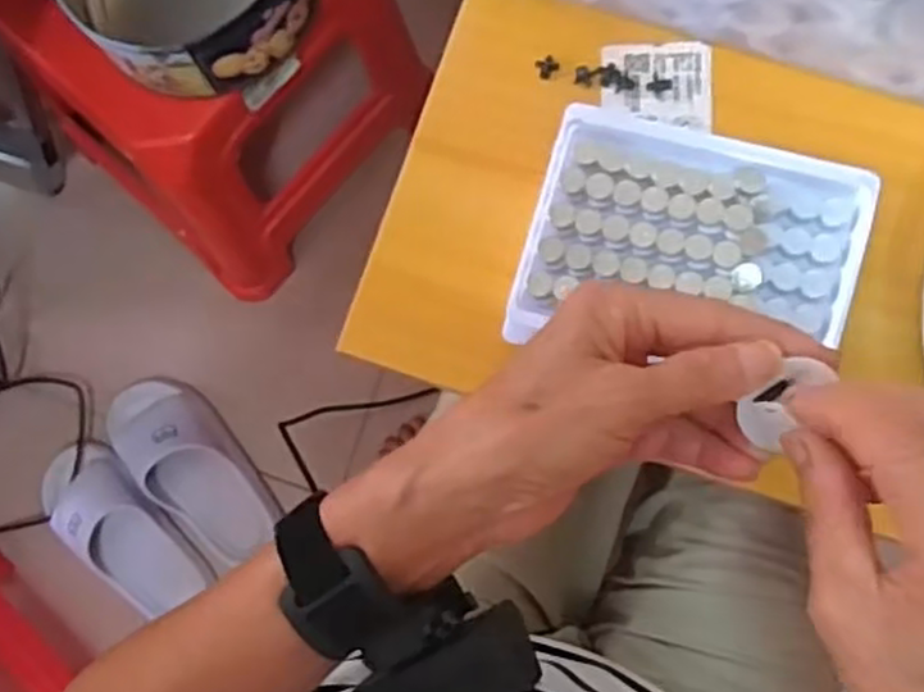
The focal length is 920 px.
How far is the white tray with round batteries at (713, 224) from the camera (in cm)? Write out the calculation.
Edge pixels: (529, 227), (872, 224)
Physical size ~ 14.9 cm
Size in pixels = sqrt((872 - 529)**2 + (227 - 224)**2) = 343 px
Distance = focal length * physical size / size in pixels = 920 * 14.9 / 343 = 40.0 cm
